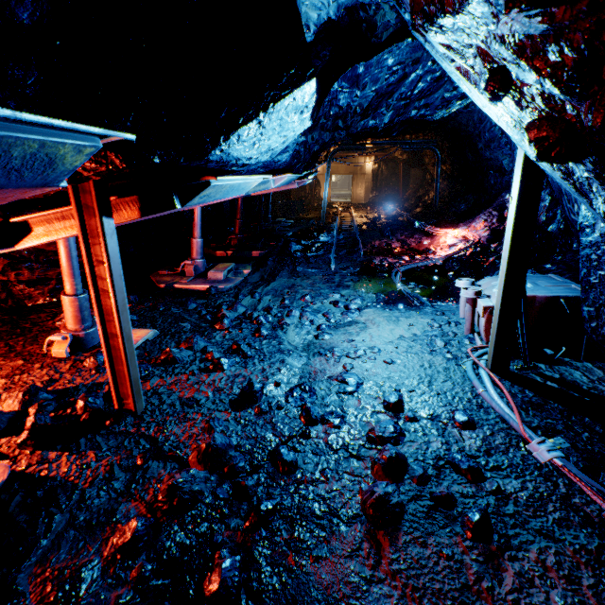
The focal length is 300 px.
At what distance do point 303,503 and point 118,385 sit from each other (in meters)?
1.88

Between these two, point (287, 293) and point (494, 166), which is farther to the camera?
point (494, 166)

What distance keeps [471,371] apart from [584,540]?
1694mm

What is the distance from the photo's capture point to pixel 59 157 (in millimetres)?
1187

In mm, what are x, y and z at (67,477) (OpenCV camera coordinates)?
(-1711, 1277, 2203)

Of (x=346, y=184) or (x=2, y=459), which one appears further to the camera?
(x=346, y=184)

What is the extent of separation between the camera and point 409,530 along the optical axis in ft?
6.55

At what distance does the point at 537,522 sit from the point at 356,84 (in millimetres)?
6809

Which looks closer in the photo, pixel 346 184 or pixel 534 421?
pixel 534 421

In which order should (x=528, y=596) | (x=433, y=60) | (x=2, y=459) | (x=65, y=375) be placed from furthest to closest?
(x=433, y=60)
(x=65, y=375)
(x=2, y=459)
(x=528, y=596)

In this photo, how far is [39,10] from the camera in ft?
4.21

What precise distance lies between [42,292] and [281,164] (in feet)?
15.4

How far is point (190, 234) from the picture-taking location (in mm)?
10500

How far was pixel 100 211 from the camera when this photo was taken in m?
2.07

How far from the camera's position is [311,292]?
6234 millimetres

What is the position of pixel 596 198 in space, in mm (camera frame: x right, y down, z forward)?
(1299, -461, 1334)

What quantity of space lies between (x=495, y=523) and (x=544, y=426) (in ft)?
4.11

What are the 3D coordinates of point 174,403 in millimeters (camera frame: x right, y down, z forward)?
(-1263, 993, 2982)

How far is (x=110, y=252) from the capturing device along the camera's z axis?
220cm

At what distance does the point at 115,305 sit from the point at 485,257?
25.7 ft

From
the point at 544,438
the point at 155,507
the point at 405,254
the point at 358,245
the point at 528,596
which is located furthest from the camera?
the point at 358,245

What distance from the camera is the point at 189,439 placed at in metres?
2.63

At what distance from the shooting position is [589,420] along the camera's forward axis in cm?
286
